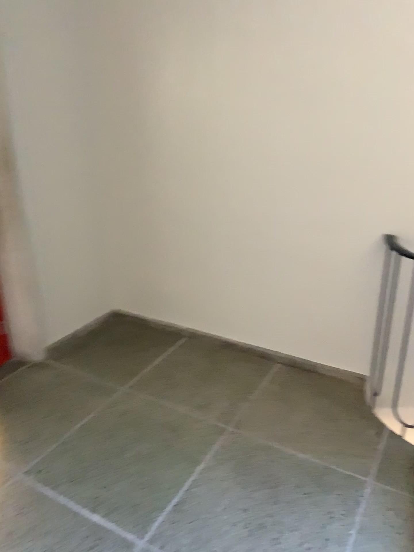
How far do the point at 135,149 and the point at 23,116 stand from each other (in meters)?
0.66

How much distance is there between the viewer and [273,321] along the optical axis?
9.09 ft

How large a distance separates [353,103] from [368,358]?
135 centimetres

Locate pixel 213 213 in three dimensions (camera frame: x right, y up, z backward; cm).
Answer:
(4, 34, -274)

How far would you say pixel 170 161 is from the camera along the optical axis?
2.76m

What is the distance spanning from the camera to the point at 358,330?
8.28 ft

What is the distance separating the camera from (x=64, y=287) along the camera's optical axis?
3.04 meters

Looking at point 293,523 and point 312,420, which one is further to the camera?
point 312,420

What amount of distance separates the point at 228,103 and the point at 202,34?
14.8 inches

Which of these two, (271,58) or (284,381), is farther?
(284,381)

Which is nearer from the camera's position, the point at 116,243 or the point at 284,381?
the point at 284,381

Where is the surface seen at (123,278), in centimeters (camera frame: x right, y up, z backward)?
(-59, -6, -327)

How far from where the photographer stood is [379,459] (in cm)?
207

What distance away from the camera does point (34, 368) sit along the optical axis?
2.78 meters

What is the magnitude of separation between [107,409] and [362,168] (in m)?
1.79

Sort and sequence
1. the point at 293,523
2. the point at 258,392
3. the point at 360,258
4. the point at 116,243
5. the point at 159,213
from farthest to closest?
the point at 116,243, the point at 159,213, the point at 258,392, the point at 360,258, the point at 293,523

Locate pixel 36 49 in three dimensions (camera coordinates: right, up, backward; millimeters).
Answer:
(-941, 1224, -2545)

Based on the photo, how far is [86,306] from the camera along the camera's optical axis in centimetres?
326

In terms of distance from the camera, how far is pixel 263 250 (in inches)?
105

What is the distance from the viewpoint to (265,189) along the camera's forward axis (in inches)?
99.7

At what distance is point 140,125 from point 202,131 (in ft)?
1.42

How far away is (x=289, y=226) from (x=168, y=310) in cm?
108

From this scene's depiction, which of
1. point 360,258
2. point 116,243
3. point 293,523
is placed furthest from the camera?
point 116,243
